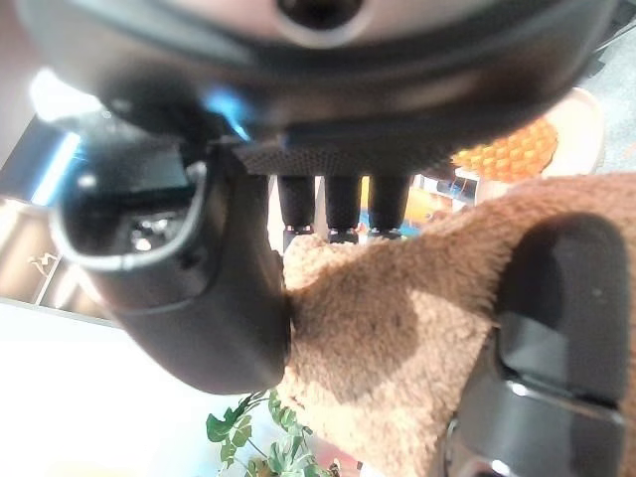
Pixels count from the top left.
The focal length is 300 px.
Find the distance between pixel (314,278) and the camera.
Roughly 9.3 cm
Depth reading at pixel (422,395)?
Roughly 7.5 cm
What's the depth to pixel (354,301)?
Roughly 8.6 cm
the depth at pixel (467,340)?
Roughly 7.0 cm
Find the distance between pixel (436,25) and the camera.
Roughly 3.7 cm
